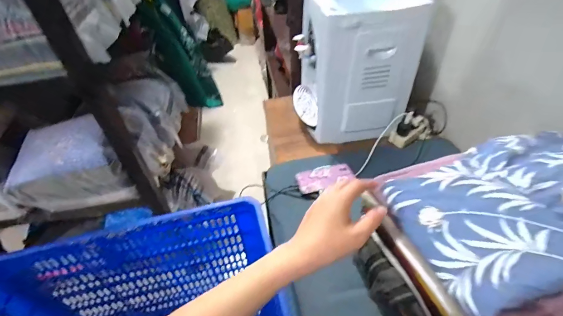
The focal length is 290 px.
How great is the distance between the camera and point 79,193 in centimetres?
92.0

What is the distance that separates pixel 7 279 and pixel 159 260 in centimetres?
29.9

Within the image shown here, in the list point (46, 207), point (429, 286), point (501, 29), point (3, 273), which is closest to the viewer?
point (429, 286)

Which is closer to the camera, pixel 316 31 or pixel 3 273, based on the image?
pixel 3 273

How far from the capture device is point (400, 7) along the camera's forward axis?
2.471 feet

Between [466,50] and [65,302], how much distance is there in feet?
4.225

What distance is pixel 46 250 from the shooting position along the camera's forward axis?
1.951 ft

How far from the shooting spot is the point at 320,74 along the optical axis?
859 mm

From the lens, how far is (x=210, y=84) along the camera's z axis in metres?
1.336

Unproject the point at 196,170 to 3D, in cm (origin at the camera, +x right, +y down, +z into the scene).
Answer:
(-42.6, 6.2, 143.2)

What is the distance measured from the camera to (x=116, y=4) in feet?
2.853

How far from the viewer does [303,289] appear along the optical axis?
0.638 m

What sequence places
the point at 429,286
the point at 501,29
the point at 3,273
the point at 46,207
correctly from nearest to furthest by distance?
the point at 429,286
the point at 3,273
the point at 501,29
the point at 46,207

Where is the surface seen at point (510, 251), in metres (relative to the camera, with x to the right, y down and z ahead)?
(0.264, 0.109, 0.350)

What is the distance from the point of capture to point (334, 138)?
0.960 m

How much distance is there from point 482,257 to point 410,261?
0.092m

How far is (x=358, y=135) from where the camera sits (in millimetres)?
951

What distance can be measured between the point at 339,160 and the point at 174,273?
0.587 metres

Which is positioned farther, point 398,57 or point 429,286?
point 398,57

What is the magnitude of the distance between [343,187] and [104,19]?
837 mm

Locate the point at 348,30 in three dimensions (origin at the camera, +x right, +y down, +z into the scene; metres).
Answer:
(0.166, -0.319, 0.739)

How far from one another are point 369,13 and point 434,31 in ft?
1.057
